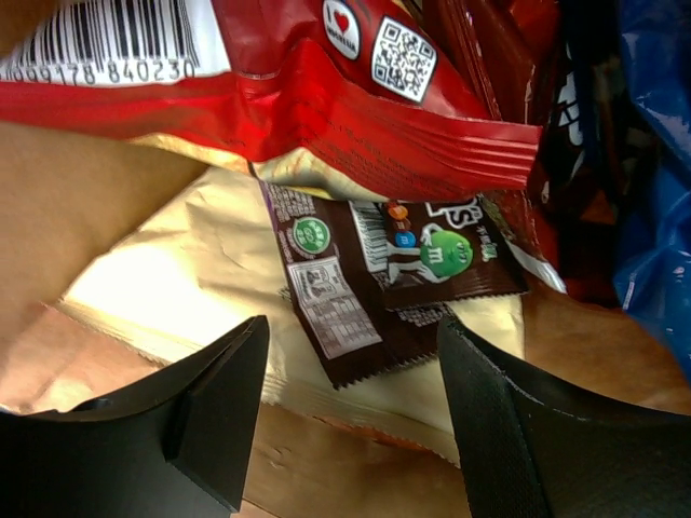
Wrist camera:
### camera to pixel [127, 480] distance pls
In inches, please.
Around 2.4 in

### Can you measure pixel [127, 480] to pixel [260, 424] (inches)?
Around 4.2 in

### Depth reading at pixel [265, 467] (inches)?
Around 6.0 in

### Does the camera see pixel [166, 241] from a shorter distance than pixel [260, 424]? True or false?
False

